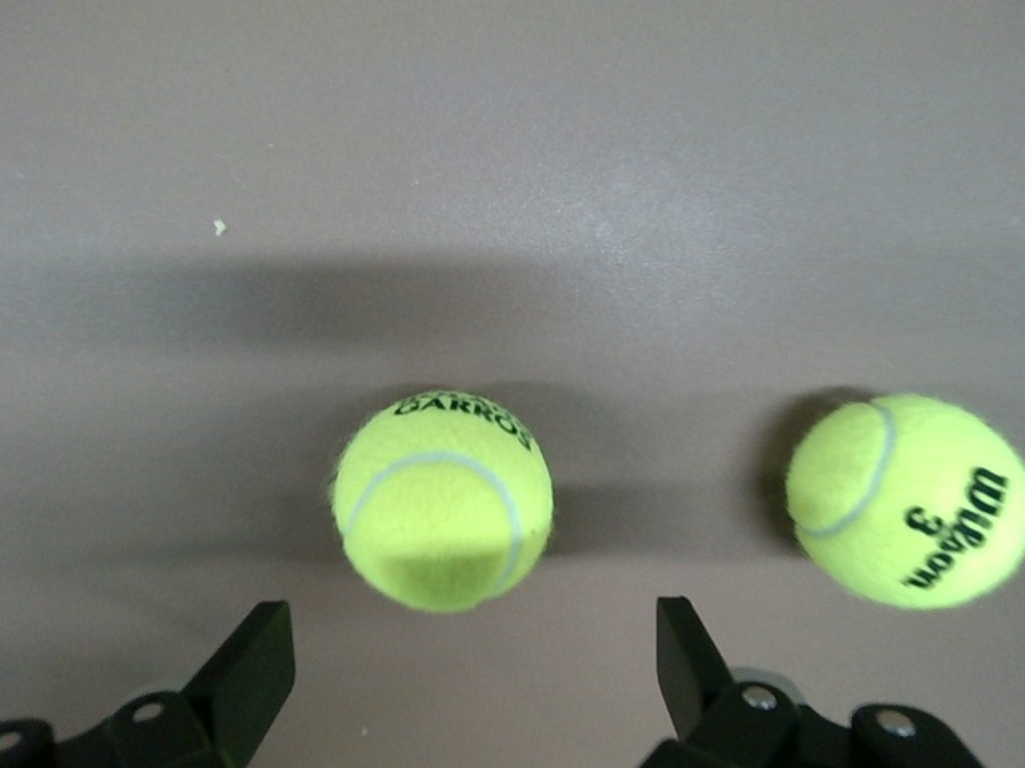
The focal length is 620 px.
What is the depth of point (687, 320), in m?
0.221
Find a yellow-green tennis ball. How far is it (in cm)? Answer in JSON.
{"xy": [905, 492], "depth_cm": 17.5}
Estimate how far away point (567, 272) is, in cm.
21.7
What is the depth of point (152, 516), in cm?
22.7
